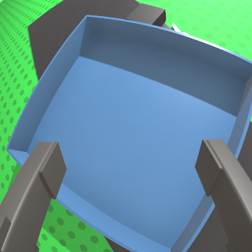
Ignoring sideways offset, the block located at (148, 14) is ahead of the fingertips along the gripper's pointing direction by 19.7cm.
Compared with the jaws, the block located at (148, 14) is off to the right.
